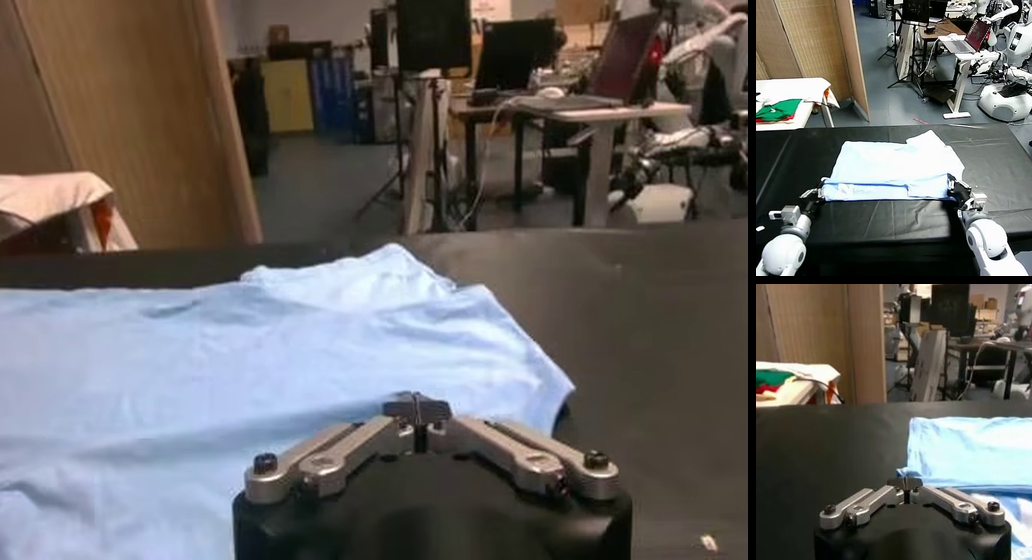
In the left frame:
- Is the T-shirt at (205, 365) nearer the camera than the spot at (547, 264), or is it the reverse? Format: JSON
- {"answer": "T-shirt at (205, 365)"}
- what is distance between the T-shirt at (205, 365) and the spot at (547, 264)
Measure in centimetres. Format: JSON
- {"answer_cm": 30.0}
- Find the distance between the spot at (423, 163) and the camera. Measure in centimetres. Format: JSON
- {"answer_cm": 238.4}
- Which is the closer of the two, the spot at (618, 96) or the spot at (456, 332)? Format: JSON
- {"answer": "spot at (456, 332)"}
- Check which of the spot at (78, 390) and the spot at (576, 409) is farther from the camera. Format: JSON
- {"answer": "spot at (78, 390)"}
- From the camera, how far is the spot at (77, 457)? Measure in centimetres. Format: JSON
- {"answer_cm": 26.7}
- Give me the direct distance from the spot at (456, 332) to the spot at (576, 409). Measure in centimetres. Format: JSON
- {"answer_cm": 9.6}
